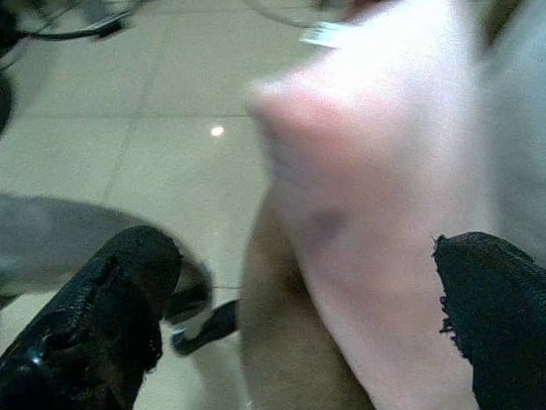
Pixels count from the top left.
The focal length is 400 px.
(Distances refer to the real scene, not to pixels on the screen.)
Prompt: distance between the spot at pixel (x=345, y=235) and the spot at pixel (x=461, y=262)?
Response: 4.7 inches

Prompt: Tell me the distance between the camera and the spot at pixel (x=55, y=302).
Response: 2.7 inches

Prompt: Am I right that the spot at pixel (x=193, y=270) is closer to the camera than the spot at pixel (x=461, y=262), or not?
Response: no

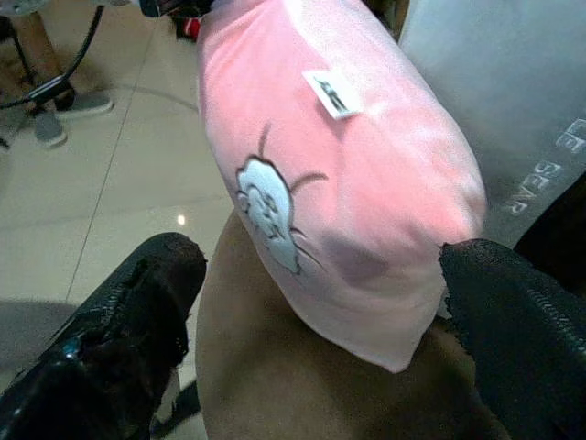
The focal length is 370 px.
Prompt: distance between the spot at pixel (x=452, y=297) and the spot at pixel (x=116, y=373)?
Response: 3.1 inches

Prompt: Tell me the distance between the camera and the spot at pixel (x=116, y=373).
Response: 2.5 inches

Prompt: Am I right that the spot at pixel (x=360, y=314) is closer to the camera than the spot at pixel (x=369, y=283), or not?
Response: no

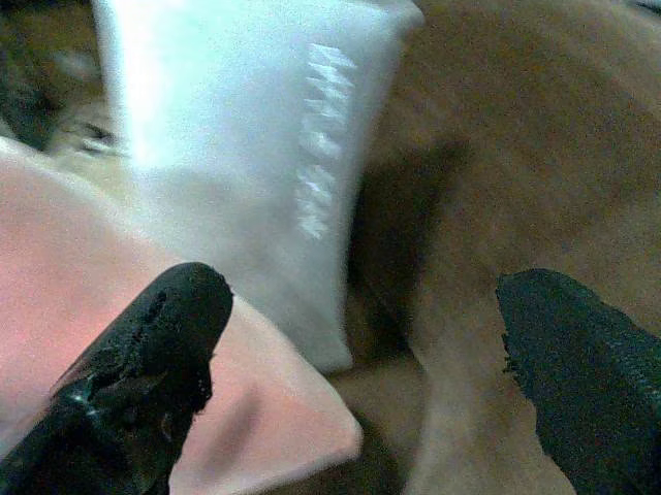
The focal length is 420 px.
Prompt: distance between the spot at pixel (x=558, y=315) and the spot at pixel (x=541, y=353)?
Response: 0.4 inches

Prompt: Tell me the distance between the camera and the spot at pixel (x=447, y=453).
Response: 12.9 inches

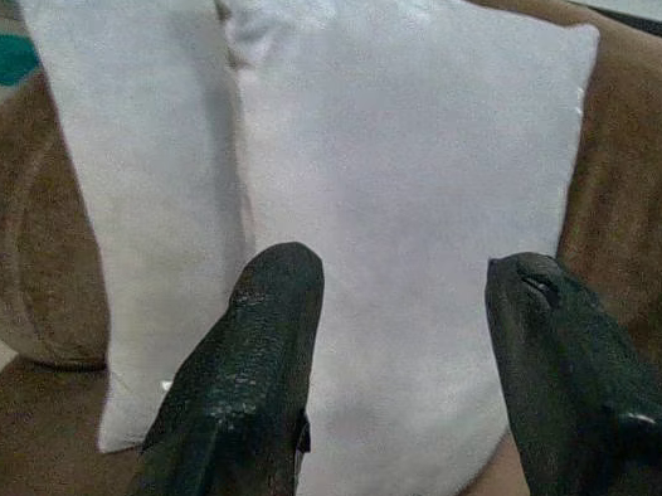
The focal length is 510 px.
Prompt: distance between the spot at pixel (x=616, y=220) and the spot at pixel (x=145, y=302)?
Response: 16.7 inches

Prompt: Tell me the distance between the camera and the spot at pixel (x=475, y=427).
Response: 14.6 inches

